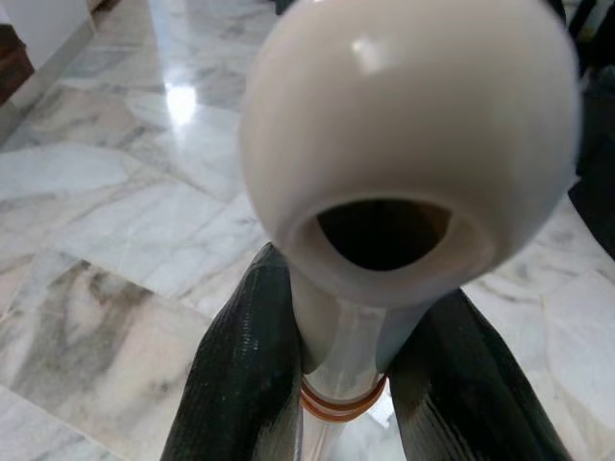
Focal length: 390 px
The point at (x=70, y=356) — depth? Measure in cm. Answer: Depth: 81.0 centimetres.
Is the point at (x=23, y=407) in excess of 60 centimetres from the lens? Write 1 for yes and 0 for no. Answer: 1
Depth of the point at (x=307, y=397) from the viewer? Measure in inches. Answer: 3.5 inches from the camera.
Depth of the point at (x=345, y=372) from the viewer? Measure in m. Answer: 0.074 metres or so.
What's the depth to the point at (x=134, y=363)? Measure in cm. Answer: Depth: 80.8 centimetres.
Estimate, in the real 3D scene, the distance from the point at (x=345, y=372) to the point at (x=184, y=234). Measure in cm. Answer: It comes to 102.6 centimetres.
